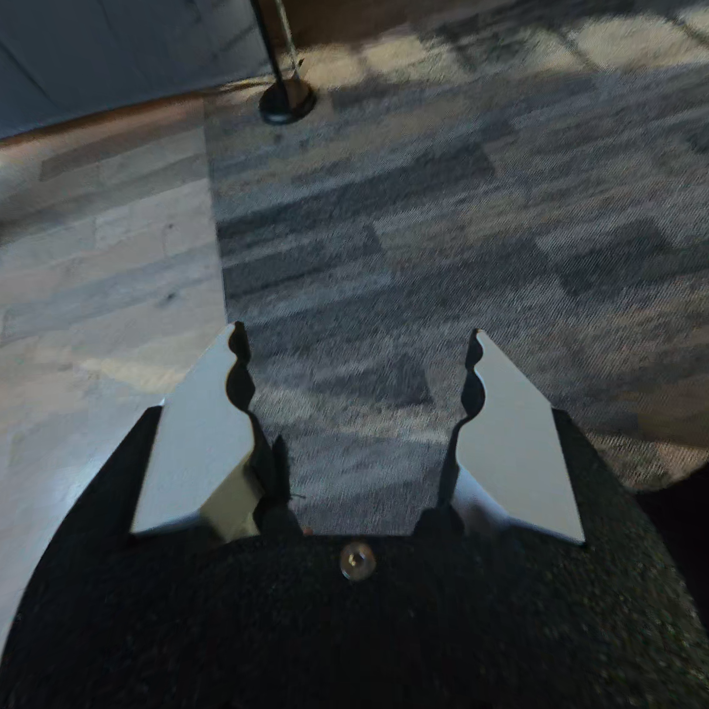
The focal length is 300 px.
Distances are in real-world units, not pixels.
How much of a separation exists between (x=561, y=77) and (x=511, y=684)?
1.694m

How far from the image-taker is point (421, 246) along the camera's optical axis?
97.8 cm

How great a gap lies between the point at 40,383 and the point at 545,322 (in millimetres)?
1635

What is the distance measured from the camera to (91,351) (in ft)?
3.389

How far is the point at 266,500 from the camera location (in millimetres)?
747

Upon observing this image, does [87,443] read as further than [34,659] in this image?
Yes

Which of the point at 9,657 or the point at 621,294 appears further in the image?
the point at 621,294

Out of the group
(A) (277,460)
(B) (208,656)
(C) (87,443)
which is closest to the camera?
(B) (208,656)

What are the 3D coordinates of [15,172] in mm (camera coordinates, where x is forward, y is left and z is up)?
(1445, 1645, 885)

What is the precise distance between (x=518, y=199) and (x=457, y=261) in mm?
305

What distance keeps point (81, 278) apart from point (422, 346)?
1.315 meters

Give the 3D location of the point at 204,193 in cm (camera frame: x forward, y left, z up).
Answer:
(120.5, 60.7, 65.3)

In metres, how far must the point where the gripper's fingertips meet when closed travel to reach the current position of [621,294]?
1.018

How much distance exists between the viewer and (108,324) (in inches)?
41.72

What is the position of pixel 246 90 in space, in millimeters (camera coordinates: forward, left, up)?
(1380, 500, 1224)

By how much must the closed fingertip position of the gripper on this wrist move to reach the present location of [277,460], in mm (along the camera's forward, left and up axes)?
(670, 213, -308)

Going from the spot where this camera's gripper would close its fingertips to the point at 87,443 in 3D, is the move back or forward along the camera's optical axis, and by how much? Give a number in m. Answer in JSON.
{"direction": "forward", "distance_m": 0.770}

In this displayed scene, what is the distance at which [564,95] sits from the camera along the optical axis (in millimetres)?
1081

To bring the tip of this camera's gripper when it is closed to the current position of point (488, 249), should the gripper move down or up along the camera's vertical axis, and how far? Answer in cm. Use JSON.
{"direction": "up", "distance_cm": 31.5}

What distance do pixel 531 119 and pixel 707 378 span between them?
3.259ft

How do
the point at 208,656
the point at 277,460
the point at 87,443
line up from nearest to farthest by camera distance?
1. the point at 208,656
2. the point at 277,460
3. the point at 87,443

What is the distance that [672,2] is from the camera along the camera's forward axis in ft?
3.753

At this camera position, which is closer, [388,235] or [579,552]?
[579,552]

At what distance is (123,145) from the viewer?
138.6 cm

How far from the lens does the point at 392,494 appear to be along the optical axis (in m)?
0.757

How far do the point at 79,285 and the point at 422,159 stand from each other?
1.381m

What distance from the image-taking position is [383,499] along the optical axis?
757 mm
